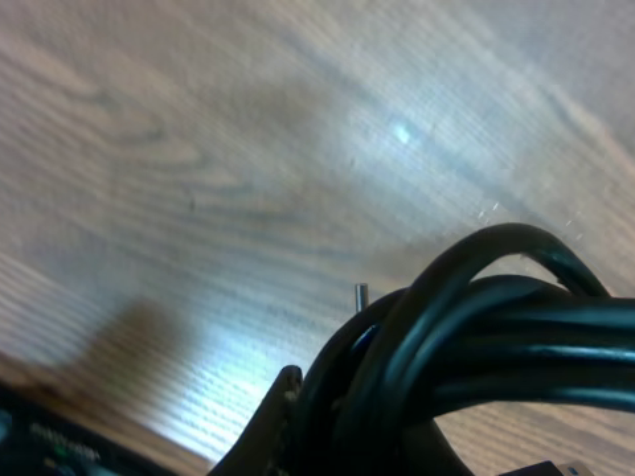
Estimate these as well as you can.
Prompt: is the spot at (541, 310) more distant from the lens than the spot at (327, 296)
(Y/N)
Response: N

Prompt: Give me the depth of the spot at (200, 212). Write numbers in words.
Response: Twenty-eight centimetres

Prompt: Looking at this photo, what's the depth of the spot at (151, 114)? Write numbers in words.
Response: Twenty-seven centimetres

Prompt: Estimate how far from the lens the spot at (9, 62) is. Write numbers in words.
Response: Twenty-seven centimetres

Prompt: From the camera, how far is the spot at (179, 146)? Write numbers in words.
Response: Twenty-seven centimetres

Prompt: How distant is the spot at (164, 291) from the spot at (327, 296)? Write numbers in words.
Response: Eleven centimetres

